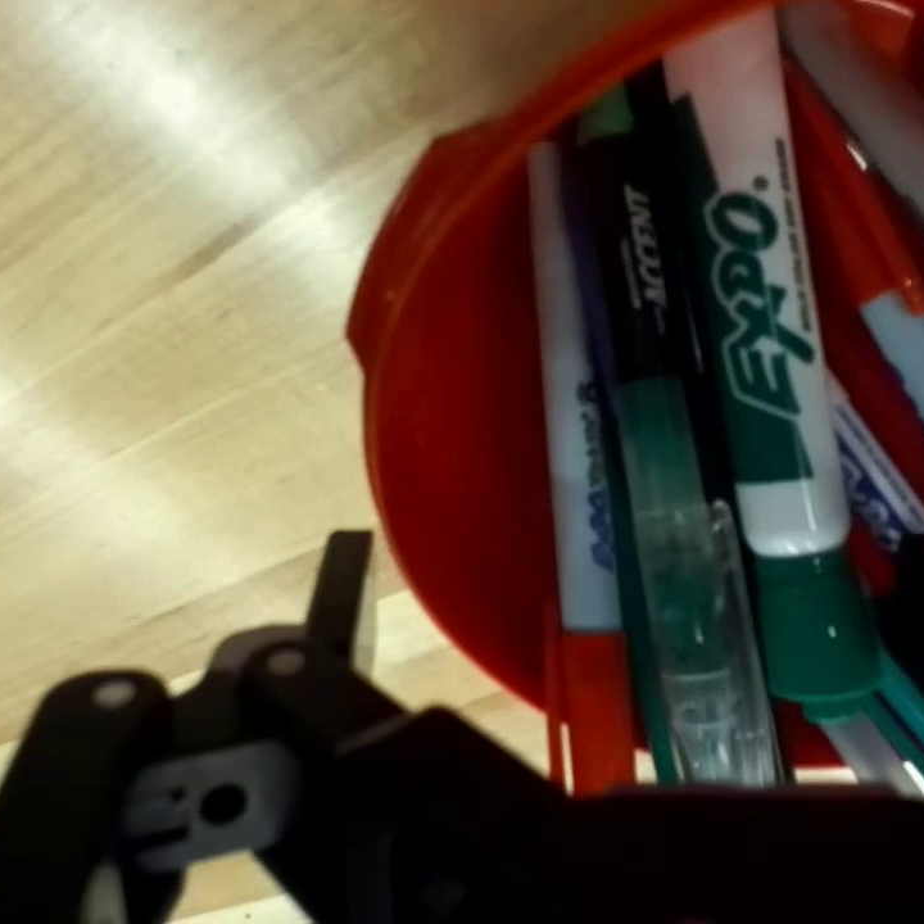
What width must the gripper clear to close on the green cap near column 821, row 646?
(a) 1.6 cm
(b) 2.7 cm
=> a
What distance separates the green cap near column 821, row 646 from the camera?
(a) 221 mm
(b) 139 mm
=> b
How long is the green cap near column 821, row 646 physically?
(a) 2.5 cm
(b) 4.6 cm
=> a
